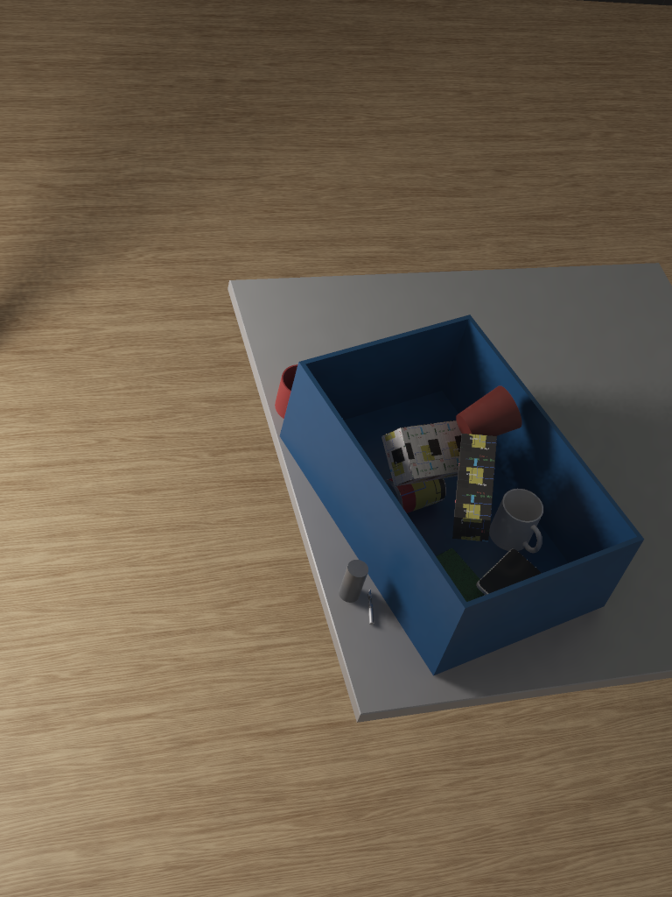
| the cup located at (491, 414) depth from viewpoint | 9.0 ft |
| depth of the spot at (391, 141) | 16.2 ft |
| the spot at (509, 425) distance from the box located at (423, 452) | 0.6 ft |
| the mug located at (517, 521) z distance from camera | 9.1 ft |
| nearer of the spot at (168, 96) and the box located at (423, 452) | The box located at (423, 452) |
